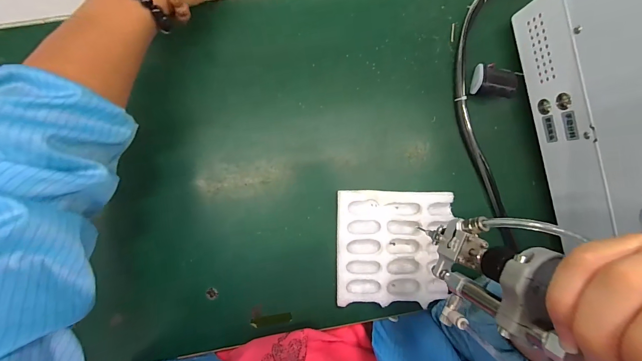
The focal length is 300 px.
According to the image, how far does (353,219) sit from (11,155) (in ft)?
0.937

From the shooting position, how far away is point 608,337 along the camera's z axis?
11.8 cm

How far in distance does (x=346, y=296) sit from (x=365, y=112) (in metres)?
0.212

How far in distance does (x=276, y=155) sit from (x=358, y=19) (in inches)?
7.30

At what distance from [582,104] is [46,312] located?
452 mm

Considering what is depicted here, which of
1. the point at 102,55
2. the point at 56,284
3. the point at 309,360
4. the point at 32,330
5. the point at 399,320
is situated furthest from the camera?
the point at 399,320

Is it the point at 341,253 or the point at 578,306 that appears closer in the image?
the point at 578,306

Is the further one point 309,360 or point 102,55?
point 309,360

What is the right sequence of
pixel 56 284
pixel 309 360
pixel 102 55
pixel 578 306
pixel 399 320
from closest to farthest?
pixel 578 306, pixel 56 284, pixel 102 55, pixel 309 360, pixel 399 320

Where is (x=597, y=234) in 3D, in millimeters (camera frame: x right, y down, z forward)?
(277, 54, 302)

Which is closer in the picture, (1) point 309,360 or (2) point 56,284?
(2) point 56,284

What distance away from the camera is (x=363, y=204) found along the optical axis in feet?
1.158

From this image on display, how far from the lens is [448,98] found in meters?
0.361

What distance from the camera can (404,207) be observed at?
35.5cm

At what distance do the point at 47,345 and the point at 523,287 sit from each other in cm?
26.9

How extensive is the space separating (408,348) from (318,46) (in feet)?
1.172

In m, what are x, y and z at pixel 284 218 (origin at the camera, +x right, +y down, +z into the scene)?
(-0.043, 0.044, 0.353)

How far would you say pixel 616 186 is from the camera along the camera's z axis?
27.5cm

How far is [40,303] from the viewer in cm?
17.8

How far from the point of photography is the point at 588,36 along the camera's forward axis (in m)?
0.269

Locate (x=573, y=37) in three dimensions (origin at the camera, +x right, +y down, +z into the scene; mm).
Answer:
(236, -133, 282)

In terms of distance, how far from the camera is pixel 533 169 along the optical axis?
1.189 ft

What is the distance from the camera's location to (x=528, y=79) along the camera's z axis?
345mm
